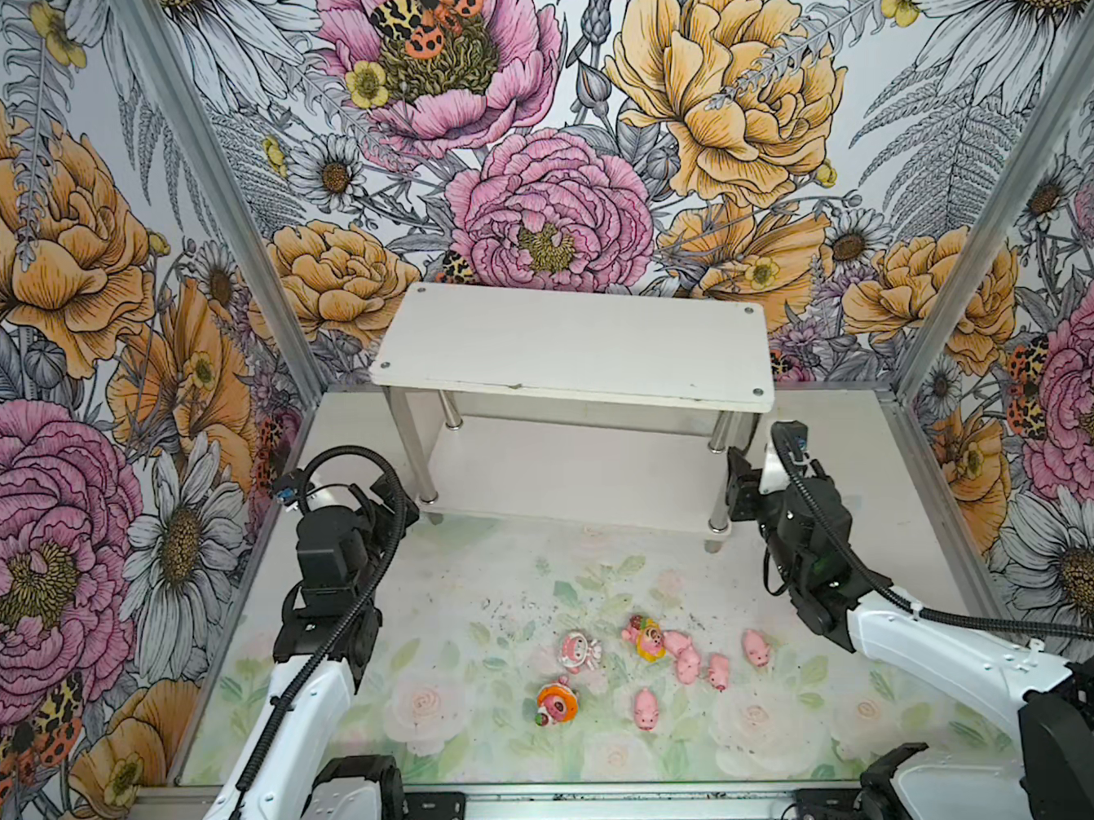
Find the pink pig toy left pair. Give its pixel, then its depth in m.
(687, 663), 0.853 m
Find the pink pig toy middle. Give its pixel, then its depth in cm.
(720, 666), 87.7 cm
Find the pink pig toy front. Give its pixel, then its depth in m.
(646, 709), 0.823 m
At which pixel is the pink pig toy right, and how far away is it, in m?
(755, 646), 0.883 m
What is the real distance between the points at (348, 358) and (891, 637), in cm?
104.3
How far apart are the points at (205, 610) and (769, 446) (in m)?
0.831
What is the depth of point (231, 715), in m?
0.830
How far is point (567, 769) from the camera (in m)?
0.798
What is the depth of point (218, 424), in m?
0.942
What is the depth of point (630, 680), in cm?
87.0
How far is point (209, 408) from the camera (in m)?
0.917
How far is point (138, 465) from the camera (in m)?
0.777
